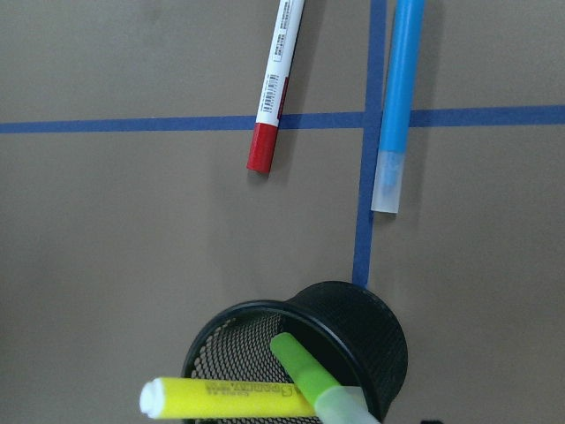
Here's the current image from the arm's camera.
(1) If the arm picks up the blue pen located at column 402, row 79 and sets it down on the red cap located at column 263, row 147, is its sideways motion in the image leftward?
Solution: yes
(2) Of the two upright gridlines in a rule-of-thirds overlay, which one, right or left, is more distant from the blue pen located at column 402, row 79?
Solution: left
